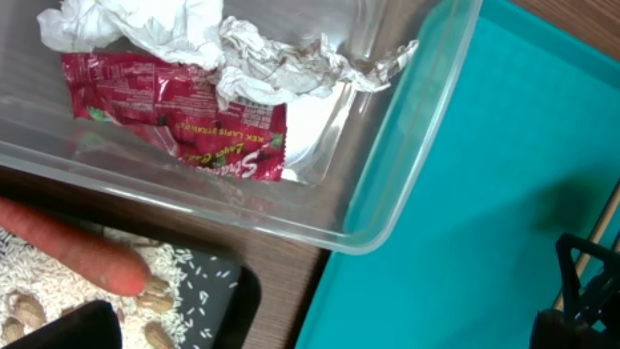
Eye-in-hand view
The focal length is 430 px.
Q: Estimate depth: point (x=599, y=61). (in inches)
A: 13.7
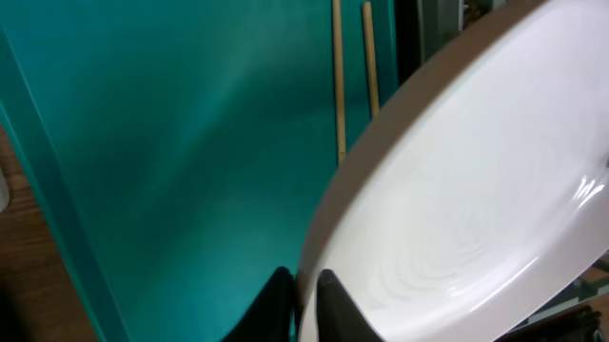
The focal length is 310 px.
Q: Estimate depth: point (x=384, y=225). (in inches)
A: 4.2
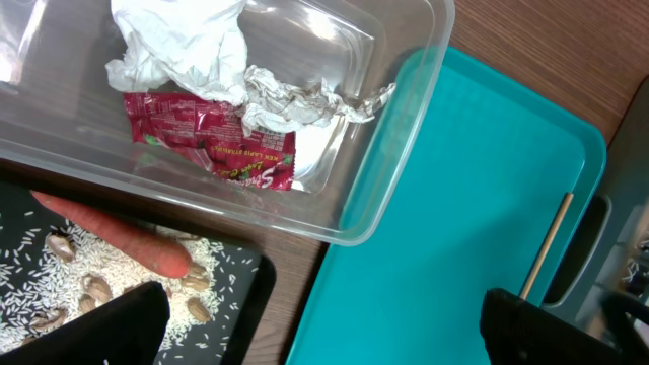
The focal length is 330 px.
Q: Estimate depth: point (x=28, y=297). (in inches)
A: 10.8
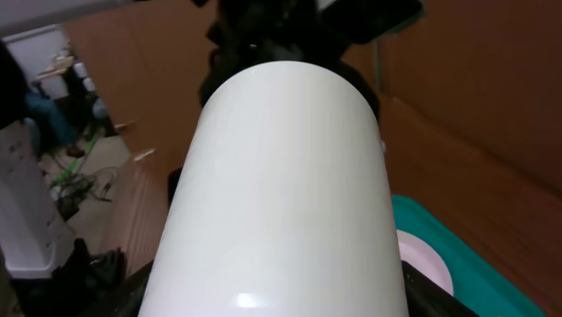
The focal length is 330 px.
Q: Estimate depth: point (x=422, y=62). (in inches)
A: 30.0
